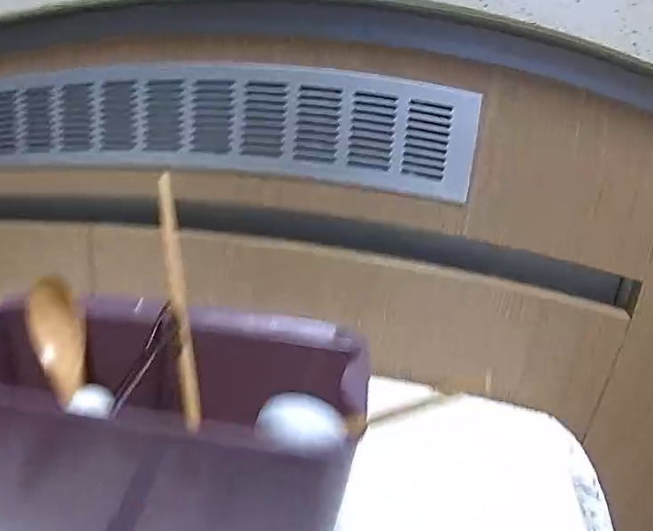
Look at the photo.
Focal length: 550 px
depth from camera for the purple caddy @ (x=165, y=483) Approx. 7.4in
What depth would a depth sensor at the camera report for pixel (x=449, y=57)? Approx. 13.9in
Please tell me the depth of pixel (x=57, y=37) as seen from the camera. Approx. 14.8in
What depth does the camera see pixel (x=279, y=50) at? Approx. 14.4in
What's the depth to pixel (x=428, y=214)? Approx. 15.3in
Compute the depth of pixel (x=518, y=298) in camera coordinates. Approx. 15.7in
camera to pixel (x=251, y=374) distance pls Approx. 10.0in
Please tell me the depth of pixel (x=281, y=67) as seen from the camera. Approx. 14.5in
